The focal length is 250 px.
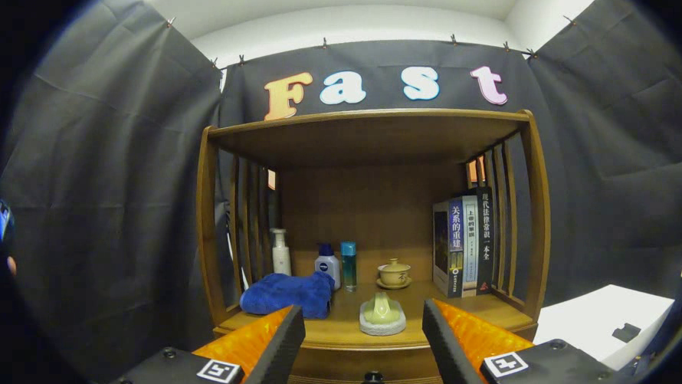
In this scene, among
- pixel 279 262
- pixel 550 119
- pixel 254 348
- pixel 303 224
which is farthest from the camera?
pixel 550 119

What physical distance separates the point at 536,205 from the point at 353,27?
5.607 feet

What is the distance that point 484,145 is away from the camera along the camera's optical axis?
485 mm

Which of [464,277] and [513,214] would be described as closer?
[513,214]

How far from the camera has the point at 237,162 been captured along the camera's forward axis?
51.4cm

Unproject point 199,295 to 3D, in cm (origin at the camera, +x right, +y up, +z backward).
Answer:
(-67.6, -54.1, -91.3)

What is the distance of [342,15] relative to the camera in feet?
4.516

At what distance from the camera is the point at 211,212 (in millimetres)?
402

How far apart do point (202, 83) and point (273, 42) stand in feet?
2.121

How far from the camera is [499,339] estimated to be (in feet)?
0.244

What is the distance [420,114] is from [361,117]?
0.304 ft

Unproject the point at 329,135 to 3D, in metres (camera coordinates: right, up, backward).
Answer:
(-0.022, 0.121, -0.450)

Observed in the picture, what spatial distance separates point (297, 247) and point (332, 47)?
1.314 metres

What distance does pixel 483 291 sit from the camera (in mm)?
451

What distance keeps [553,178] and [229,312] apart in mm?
1398

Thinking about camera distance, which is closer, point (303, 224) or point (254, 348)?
point (254, 348)

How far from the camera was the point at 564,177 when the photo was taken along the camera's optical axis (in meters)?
0.857

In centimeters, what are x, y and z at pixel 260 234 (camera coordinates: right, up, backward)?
(-20.9, -12.3, -60.9)

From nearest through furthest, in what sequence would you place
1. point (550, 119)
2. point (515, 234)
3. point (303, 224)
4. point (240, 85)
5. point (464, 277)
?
point (515, 234) < point (464, 277) < point (303, 224) < point (550, 119) < point (240, 85)

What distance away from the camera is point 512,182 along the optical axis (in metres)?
0.402

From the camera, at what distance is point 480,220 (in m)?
0.471

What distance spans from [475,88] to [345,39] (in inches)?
35.23
